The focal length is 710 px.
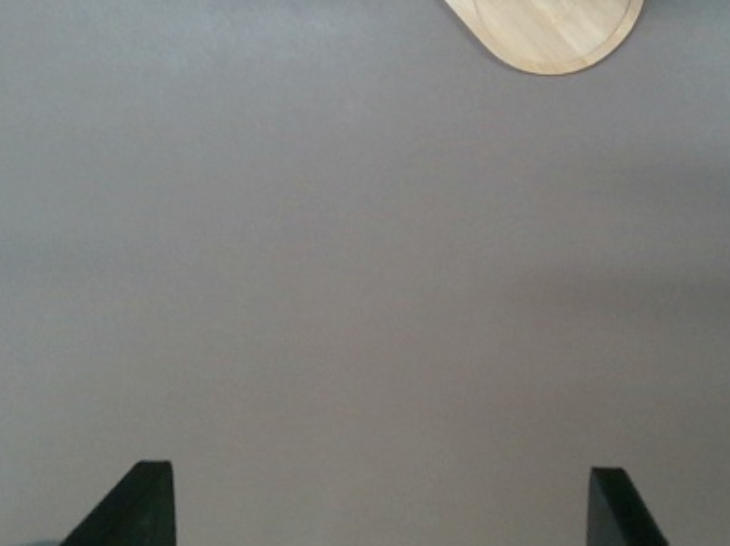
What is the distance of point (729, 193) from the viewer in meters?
0.54

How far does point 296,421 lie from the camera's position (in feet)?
2.14

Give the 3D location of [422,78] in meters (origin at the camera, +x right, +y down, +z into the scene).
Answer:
(0.046, -0.155, 0.553)

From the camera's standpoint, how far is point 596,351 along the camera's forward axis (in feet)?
1.94

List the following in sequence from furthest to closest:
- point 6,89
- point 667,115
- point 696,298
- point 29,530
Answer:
point 29,530 > point 6,89 > point 696,298 > point 667,115

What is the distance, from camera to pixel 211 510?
0.69 metres

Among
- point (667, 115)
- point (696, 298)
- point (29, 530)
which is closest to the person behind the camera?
point (667, 115)

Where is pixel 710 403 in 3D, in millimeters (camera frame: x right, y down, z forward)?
(299, 114, 588)

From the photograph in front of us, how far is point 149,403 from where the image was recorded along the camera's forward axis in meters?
0.67

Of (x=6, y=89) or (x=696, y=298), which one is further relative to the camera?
(x=6, y=89)

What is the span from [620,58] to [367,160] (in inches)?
8.49

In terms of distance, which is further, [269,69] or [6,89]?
[6,89]

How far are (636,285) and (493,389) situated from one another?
152 mm

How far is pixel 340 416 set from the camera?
644mm

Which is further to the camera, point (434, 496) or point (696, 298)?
point (434, 496)

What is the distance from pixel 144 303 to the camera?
642mm

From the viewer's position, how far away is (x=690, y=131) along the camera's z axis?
531 millimetres

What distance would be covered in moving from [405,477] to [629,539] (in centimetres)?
55.1

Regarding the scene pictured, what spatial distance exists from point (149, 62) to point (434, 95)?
234mm

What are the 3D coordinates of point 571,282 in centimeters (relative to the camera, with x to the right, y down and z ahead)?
(17.3, 0.8, 57.9)

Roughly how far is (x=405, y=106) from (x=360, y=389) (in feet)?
0.82

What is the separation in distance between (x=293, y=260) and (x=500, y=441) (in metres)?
0.24

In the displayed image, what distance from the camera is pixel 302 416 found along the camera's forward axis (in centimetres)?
64.9
